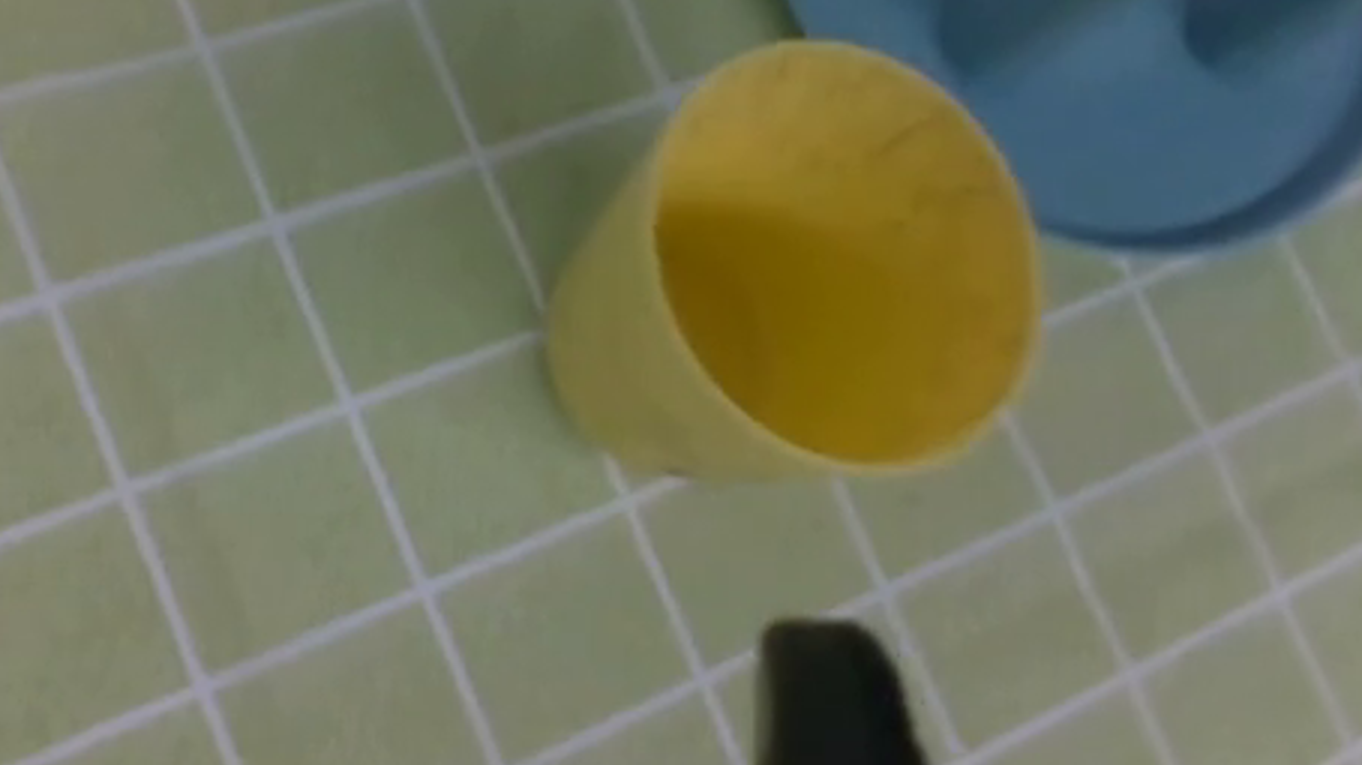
The pale-yellow cup measures 9.0 cm across.
